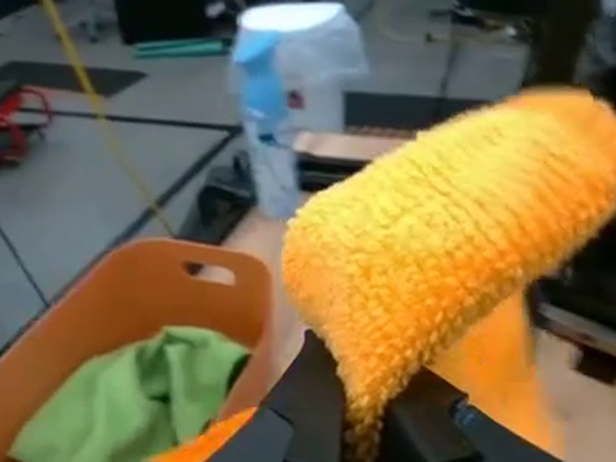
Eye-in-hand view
**Question:** Estimate depth: the orange towel located at [356, 351].
**Answer:** The depth is 8.2 centimeters.

**Question:** Determine whether point [128, 188] or point [130, 315] is closer to the camera.
**Answer:** Point [130, 315], by the look of it.

**Question:** the depth at point [301, 392]?
**Answer:** Point [301, 392] sits about 7.7 centimeters away.

**Question:** Okay, point [7, 443] versus point [549, 315]: which one's closer to the camera?
**Answer:** The nearer one is point [549, 315].

**Question:** Tell me the distance between the camera and point [314, 68].
**Answer:** Somewhere near 271.9 centimeters.

**Question:** please estimate depth for point [149, 335]
**Answer:** Close to 62.9 centimeters.

